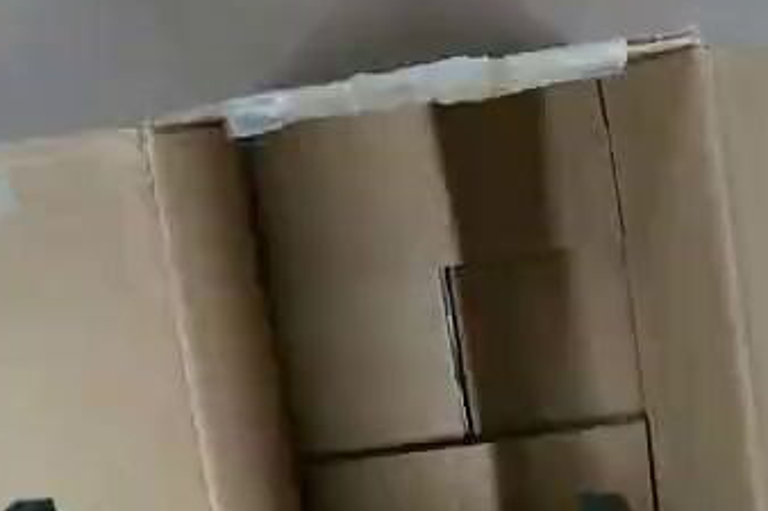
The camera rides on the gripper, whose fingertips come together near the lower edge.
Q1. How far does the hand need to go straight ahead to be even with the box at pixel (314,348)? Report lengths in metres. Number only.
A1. 0.407

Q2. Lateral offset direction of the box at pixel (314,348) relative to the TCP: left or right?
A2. left

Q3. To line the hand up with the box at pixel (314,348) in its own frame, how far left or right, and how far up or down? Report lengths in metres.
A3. 0.033 left, then 0.095 down

